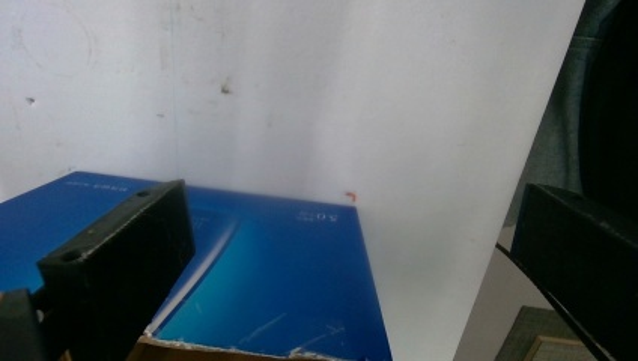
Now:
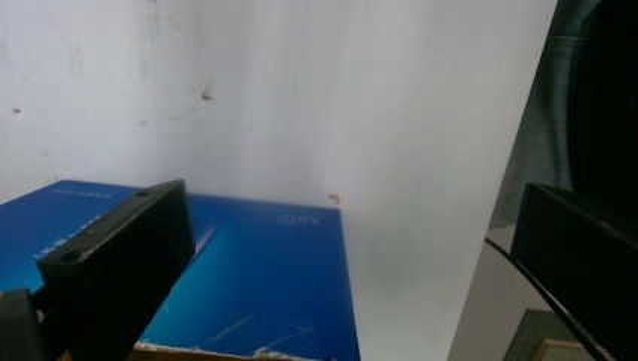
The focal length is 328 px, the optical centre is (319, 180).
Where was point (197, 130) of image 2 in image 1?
[215, 124]
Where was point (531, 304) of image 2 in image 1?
[527, 301]
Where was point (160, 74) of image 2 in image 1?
[179, 66]
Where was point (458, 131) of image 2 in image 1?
[477, 131]
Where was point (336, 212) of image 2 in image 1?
[352, 210]
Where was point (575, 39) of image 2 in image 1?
[592, 40]
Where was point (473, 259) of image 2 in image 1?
[485, 258]
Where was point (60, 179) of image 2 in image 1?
[74, 171]
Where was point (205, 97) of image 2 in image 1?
[224, 90]
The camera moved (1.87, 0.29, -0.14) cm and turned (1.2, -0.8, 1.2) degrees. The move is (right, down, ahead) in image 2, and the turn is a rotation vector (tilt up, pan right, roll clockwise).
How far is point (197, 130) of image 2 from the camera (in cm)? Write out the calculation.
In image 1: (215, 124)
Lens distortion: small
Without the rotation = (215, 124) rotated by (-1.2, 0.8, -1.2) degrees = (219, 133)
Shift in x = 219 − 197 = 22 px
Pixels from centre = 219 − 319 = -100 px
Depth = (focal length × move right − pixels from centre × move ahead) ÷ shift = (328 × 1.87 − (-100) × (-0.14)) ÷ 22 = (613.36 − 14) ÷ 22 = 599.36 ÷ 22 = 27.2 cm
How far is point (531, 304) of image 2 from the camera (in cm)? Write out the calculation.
In image 1: (527, 301)
Lens distortion: small
Without the rotation = (527, 301) rotated by (-1.2, 0.8, -1.2) degrees = (538, 305)
Shift in x = 538 − 531 = 7 px, too small to triangulate
Depth by eye ≈ 109.1 cm
